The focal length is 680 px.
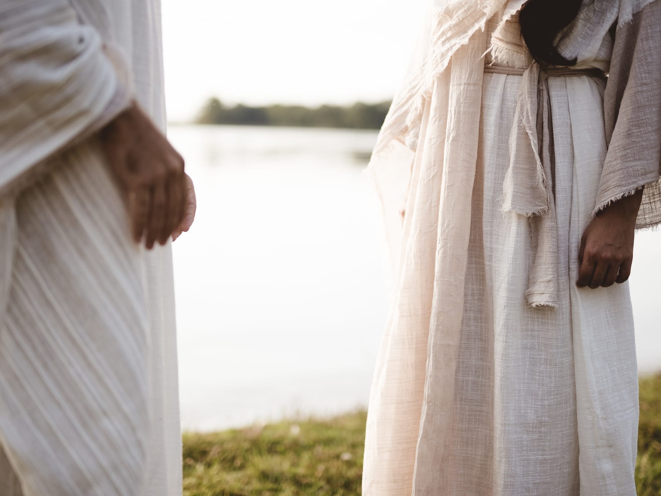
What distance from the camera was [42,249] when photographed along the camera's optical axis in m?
1.02

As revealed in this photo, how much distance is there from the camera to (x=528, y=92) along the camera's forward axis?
1.70m

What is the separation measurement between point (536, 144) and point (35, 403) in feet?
4.12

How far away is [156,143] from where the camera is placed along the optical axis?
105 cm

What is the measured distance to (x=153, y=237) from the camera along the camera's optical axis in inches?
42.6

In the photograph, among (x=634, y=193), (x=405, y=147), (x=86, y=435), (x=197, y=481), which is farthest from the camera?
(x=197, y=481)

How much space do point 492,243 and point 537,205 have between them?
0.15 metres

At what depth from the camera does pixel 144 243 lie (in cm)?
111

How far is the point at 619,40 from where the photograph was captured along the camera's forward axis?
1.64 metres

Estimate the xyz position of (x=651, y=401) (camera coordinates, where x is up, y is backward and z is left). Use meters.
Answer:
(-0.80, -3.51, -1.67)

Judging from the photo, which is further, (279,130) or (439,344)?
(279,130)

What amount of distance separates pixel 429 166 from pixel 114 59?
99 centimetres

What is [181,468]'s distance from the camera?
4.37ft

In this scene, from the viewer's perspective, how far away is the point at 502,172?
1.74 meters

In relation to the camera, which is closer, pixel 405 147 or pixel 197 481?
pixel 405 147

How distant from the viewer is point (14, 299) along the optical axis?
39.4 inches

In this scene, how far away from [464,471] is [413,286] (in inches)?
19.5

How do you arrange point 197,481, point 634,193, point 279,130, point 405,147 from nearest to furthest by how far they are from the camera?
point 634,193, point 405,147, point 197,481, point 279,130

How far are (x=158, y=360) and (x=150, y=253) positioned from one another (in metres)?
0.20

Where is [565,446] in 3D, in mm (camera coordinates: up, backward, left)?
(-492, -1669, -582)

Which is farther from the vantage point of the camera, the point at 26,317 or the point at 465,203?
the point at 465,203

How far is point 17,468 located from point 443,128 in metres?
1.30

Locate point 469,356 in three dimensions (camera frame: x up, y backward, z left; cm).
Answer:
(-28, -175, -36)
